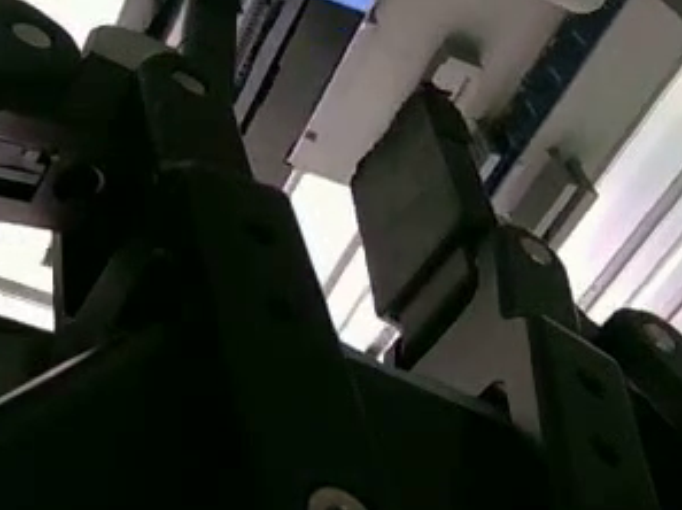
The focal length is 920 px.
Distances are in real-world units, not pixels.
Euclidean the point at <104, 446>–the point at <279, 65>: 5.2 inches.
the point at <279, 65> range from camera: 7.5 inches.
distance camera to the point at <125, 382>: 3.1 inches.
Euclidean distance the point at <465, 446> to the point at <556, 274>: 1.6 inches.
Euclidean distance the point at <51, 47> to the point at <113, 35>: 0.7 inches.
the point at <556, 274> range from camera: 4.8 inches.
